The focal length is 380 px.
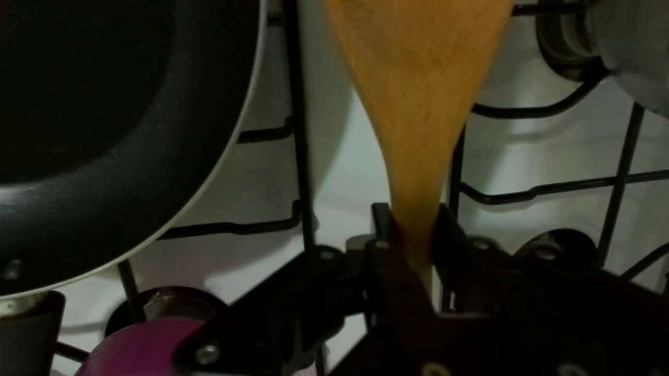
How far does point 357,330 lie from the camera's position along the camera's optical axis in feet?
1.023

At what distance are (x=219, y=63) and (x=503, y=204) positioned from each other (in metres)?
0.230

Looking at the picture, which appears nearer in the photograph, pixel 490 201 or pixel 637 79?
pixel 637 79

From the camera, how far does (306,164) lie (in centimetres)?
24.8

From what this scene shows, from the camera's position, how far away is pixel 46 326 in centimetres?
18.4

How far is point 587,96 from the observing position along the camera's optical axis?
0.893 ft

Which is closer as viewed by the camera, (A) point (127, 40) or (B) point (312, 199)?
(A) point (127, 40)

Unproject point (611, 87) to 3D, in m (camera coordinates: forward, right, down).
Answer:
(0.273, 0.195, -0.073)

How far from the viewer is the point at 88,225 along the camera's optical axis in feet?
0.609

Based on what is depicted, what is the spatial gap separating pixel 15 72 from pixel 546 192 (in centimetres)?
32.9

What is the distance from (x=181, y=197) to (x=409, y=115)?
0.347 ft

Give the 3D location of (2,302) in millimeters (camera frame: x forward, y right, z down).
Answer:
(175, -152, 52)

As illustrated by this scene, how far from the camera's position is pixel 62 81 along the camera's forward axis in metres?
0.180

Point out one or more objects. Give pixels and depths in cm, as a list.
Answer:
- wooden spoon [421, 109]: 14.5 cm

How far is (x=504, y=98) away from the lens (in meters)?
0.263

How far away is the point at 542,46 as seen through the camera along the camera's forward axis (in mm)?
257

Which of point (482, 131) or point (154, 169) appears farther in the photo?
point (482, 131)

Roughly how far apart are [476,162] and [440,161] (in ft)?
0.450
